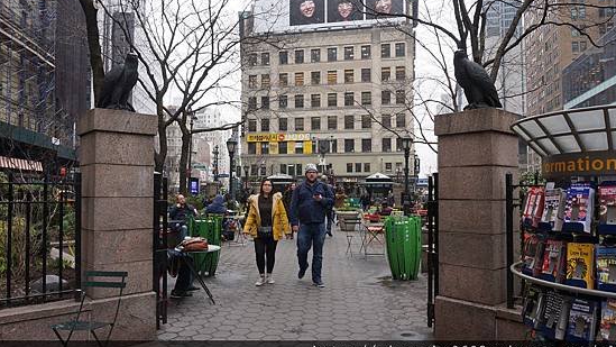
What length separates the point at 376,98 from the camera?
62486 mm

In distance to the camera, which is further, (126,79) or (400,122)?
(400,122)

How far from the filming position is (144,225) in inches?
199

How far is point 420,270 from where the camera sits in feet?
30.7

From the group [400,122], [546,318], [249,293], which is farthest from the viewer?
[400,122]

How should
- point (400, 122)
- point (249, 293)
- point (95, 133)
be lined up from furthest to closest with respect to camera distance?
1. point (400, 122)
2. point (249, 293)
3. point (95, 133)

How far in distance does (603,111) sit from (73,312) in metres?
4.88

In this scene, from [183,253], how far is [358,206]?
21.5 metres

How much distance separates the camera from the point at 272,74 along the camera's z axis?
217 feet

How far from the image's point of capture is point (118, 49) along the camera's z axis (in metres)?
17.4

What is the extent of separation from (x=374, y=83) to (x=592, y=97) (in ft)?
93.2

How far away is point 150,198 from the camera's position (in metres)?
5.14

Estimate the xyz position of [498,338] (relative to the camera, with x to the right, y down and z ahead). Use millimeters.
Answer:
(1803, 1559, 4280)

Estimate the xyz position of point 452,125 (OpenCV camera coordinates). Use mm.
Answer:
(1520, -507, 4756)

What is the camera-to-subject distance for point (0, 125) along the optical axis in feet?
50.7

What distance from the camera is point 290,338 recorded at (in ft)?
16.8

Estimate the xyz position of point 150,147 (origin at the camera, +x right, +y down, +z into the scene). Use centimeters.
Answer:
(-176, -29, 514)

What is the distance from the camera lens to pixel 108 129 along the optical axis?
15.7ft

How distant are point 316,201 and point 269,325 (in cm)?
273

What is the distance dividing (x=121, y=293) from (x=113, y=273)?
0.35 metres

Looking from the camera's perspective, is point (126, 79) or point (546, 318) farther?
point (126, 79)

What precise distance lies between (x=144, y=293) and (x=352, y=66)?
62214mm
